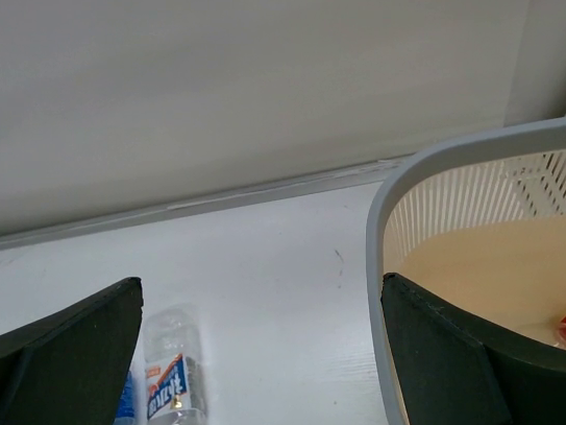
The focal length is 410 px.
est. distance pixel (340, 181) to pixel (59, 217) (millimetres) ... 554
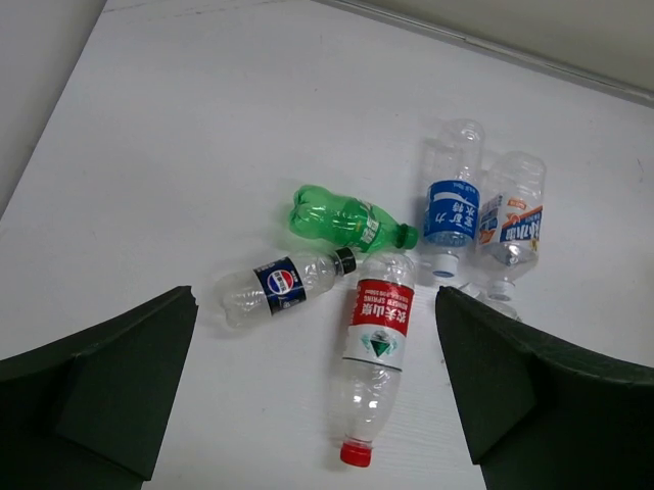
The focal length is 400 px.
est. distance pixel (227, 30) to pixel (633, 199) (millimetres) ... 655
